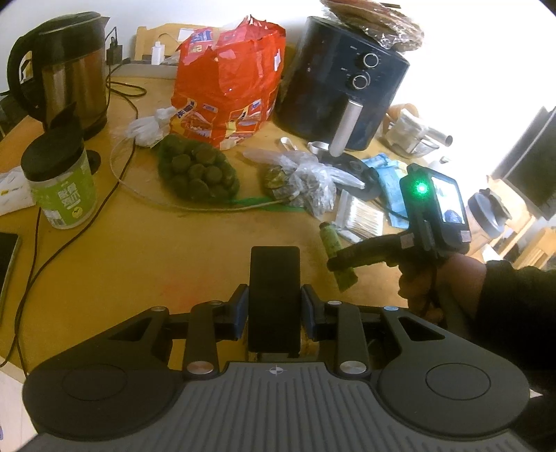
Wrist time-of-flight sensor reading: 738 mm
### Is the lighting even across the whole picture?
No, the upper right background is washed out and very bright, while the gripper at the bottom is dark.

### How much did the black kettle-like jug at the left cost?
Can't tell from the photo.

### For this image, determine the depth of point (179, 265). A rough figure will do. Say it as you would aloud.
three hundred eighteen millimetres

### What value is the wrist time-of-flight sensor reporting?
The wrist time-of-flight sensor is reporting 738 mm.

### Checking: how far is point (77, 265) from my camera right now? A rough figure will do. Say it as you would aloud.
two hundred sixty-seven millimetres

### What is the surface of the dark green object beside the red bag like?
Bumpy, with rounded lumps.

